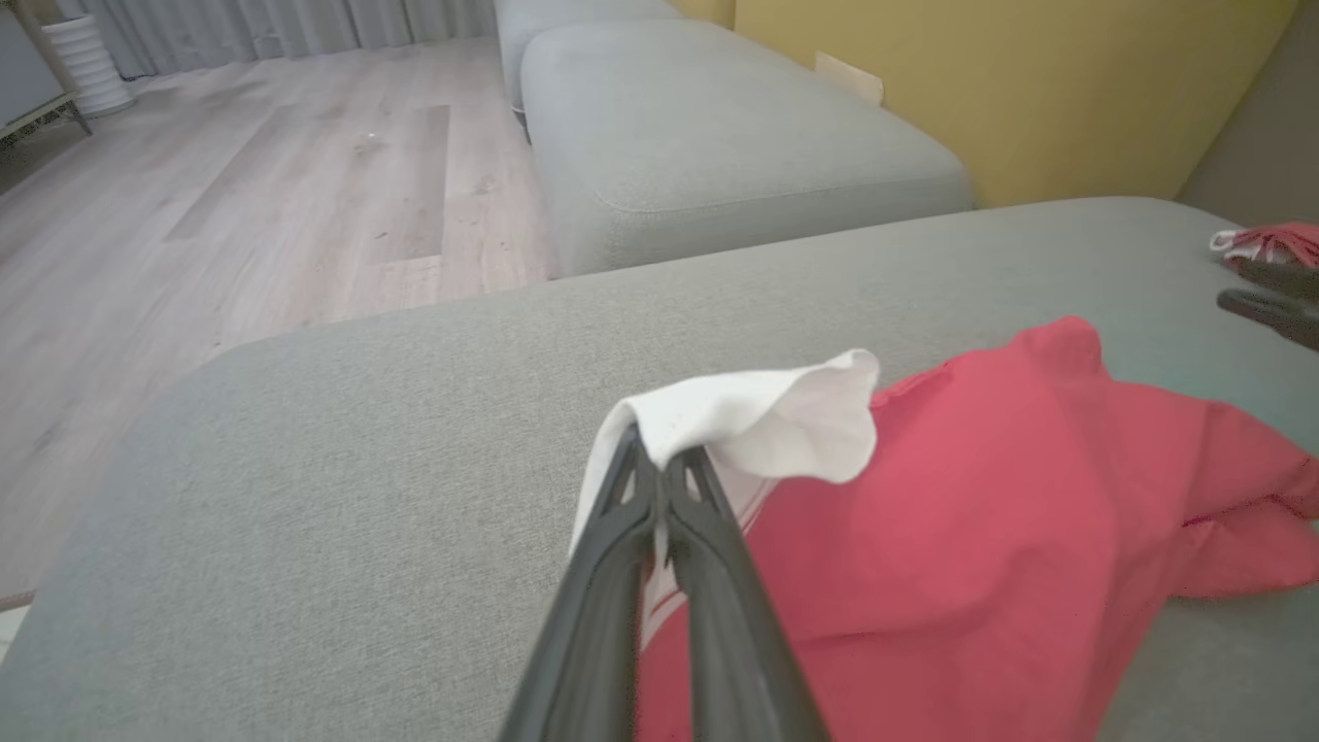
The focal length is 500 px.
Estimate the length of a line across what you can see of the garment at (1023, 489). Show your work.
Real size ≈ 16.0 cm
Endpoints: (962, 356), (1115, 687)
Size in pixels = √((1115 - 962)² + (687 - 356)²) = 365 px
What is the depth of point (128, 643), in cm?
22.0
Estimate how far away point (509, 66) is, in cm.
153.1
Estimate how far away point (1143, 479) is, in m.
0.203
